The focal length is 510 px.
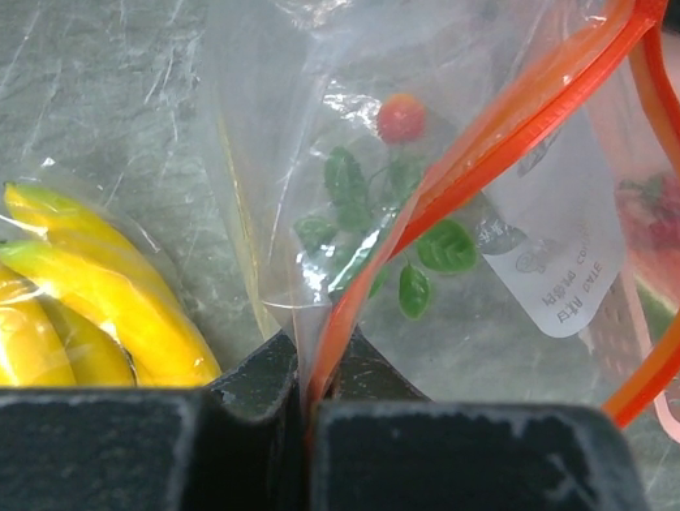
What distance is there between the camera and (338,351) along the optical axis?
0.100 m

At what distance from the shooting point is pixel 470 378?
0.311 metres

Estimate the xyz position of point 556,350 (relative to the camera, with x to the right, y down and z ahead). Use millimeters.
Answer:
(131, 57, 306)

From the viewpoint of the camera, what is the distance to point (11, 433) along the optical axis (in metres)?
0.034

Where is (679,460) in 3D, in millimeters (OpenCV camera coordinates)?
(201, 122, 298)

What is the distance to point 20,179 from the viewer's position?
34.1 centimetres

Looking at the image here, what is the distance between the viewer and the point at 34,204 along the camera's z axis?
0.260 meters

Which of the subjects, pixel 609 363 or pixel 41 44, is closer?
pixel 609 363

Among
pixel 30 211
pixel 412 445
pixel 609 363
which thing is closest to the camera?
pixel 412 445

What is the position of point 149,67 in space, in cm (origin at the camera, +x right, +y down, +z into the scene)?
(-12.7, -12.5, 33.6)

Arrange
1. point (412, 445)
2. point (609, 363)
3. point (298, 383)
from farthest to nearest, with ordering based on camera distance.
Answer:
point (609, 363) > point (298, 383) > point (412, 445)

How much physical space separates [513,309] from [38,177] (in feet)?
1.053

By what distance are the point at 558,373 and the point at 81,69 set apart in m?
0.365

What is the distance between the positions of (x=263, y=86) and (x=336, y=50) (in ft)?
0.166

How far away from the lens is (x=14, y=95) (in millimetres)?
344

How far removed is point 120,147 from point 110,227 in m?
0.074

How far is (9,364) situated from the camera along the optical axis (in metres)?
0.241

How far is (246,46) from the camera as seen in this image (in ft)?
1.058

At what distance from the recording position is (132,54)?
33.8 centimetres

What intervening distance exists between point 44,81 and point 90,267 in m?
0.170

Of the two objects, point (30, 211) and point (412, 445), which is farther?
point (30, 211)

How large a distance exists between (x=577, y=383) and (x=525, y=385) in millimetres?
31

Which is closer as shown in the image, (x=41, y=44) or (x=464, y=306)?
(x=464, y=306)
